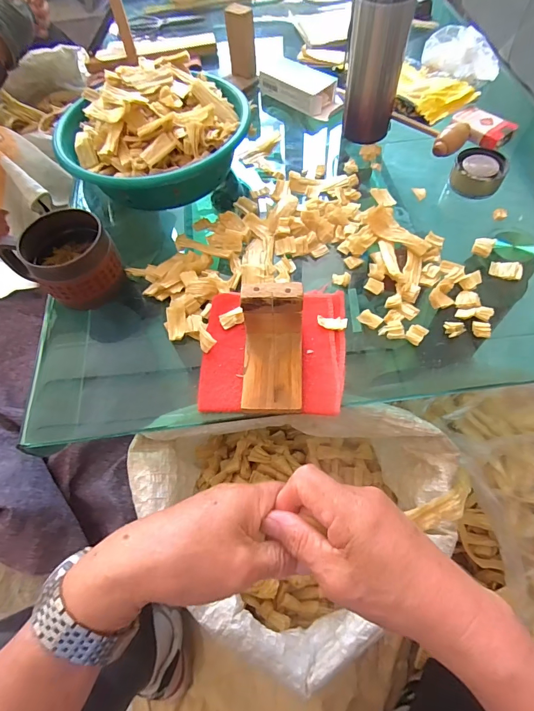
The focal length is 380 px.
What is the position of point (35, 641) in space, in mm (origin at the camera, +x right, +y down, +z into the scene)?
(-122, 150, 198)

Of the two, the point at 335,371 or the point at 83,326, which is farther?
the point at 83,326

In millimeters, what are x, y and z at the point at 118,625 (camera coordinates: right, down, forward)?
(-85, 155, 217)

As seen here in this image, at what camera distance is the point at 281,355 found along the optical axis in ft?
1.299

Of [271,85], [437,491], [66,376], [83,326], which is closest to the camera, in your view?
[437,491]

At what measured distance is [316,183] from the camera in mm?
550

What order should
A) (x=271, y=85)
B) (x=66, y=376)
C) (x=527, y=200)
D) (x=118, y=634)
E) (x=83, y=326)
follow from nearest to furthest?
(x=118, y=634) < (x=66, y=376) < (x=83, y=326) < (x=271, y=85) < (x=527, y=200)

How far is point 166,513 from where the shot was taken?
9.57 inches

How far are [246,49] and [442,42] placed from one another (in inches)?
13.54

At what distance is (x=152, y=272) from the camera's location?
48.1 centimetres

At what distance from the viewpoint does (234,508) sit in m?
0.249

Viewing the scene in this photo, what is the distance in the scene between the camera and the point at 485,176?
51.0 cm

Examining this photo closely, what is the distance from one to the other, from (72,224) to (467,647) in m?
0.556

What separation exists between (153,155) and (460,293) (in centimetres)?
41.1

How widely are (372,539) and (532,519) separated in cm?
48.2

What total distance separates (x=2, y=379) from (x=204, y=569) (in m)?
0.605

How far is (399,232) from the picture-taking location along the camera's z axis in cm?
48.6

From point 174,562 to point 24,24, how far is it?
919mm

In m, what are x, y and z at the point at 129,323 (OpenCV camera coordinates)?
(-0.269, -0.062, 0.739)

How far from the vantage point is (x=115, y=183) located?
0.458 metres

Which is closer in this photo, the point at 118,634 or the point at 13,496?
the point at 118,634

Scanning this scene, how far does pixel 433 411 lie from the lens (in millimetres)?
645

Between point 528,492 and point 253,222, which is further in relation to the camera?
point 528,492
